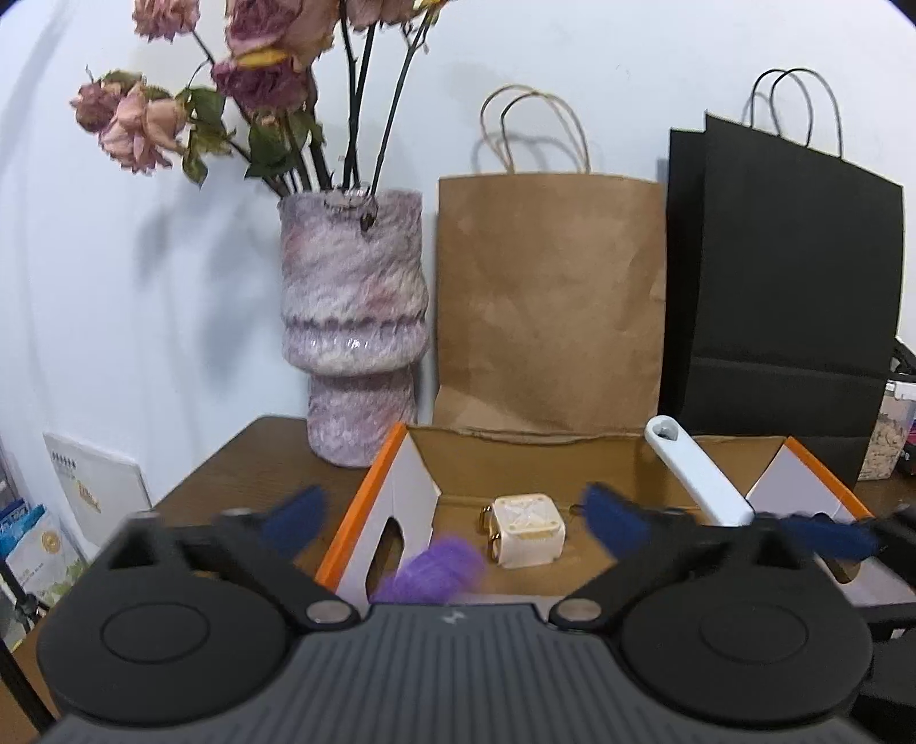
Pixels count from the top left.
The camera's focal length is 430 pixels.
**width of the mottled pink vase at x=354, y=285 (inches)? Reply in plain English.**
The mottled pink vase at x=354, y=285: about 4.8 in.

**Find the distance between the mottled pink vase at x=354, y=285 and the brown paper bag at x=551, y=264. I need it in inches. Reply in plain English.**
approx 6.4 in

